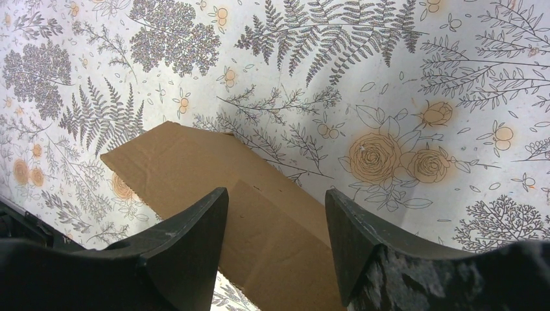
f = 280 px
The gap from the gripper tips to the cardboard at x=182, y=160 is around 0.061 m.
